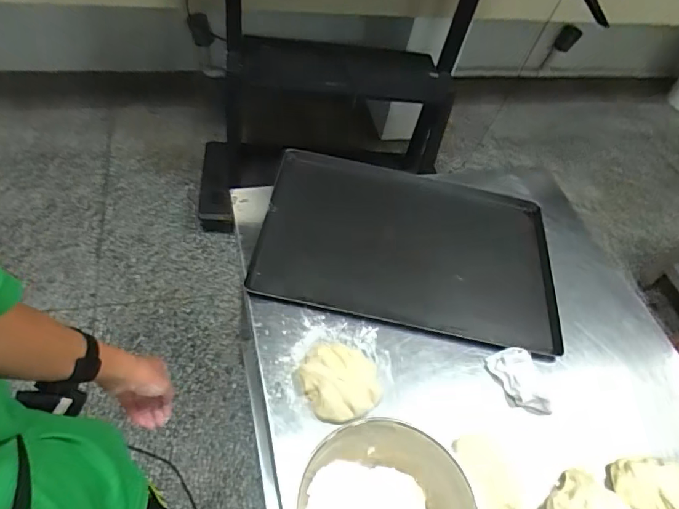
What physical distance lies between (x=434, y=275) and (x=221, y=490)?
2.851 ft

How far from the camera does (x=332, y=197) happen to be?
3.373 ft

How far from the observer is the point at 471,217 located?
1.042 metres

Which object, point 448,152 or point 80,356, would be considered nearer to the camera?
point 80,356

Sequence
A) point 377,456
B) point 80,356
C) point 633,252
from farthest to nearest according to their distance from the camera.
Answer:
1. point 633,252
2. point 377,456
3. point 80,356

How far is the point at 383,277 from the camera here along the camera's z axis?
949 mm

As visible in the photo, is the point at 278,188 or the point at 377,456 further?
the point at 278,188

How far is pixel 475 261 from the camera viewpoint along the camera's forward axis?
985mm

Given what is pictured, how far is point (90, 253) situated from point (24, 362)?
1.276 m

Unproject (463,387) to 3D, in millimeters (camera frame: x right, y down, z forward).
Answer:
(216, 232, 826)

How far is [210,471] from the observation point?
1308 millimetres

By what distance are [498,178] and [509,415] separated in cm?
54.4

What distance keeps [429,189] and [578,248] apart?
350 mm

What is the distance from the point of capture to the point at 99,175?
5.904 ft

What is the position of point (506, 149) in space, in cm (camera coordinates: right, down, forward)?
(79.5, -49.9, 229.4)

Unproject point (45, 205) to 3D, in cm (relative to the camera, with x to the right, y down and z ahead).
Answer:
(-108.4, -17.9, 169.7)

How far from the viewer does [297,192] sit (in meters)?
0.992

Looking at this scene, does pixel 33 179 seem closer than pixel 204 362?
No

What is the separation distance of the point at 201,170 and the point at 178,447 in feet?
3.433

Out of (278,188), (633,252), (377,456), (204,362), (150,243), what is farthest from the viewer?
(633,252)

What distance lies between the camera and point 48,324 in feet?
1.587

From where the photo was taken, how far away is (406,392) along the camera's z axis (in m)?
0.813

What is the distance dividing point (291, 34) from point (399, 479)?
6.439 ft
